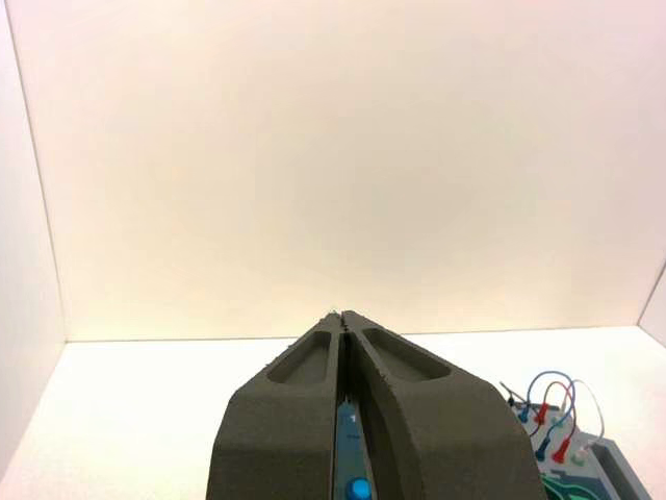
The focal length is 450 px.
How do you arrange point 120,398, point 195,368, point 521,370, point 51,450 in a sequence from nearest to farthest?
point 51,450 → point 120,398 → point 195,368 → point 521,370

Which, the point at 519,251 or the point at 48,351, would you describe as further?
the point at 519,251

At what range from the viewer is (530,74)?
0.69 m

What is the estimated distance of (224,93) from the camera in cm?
61.3

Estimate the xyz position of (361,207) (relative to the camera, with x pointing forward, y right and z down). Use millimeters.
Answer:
(731, 45, -68)

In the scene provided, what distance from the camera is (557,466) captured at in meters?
0.52

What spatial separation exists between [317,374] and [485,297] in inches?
32.90

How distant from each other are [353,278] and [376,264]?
4.7 cm

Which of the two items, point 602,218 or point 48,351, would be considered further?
point 602,218

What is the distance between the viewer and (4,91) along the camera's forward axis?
515mm

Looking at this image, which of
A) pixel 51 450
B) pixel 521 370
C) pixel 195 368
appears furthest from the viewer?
pixel 521 370

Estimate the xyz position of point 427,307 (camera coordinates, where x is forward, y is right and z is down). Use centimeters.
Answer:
(84.7, 17.4, 10.8)

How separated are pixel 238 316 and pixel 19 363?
12.89 inches

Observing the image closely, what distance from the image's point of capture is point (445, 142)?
709 mm

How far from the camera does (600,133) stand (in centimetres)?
75.5

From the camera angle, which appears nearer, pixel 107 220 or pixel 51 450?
pixel 51 450

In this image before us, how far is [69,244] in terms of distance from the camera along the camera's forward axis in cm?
66.3

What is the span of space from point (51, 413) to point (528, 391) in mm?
722

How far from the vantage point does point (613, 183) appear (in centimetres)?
80.4

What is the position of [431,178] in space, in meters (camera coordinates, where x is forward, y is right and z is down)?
(0.731, 0.157, -0.114)

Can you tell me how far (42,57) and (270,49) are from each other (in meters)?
0.29

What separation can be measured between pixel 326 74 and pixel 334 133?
0.08 m

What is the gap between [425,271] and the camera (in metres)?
0.81
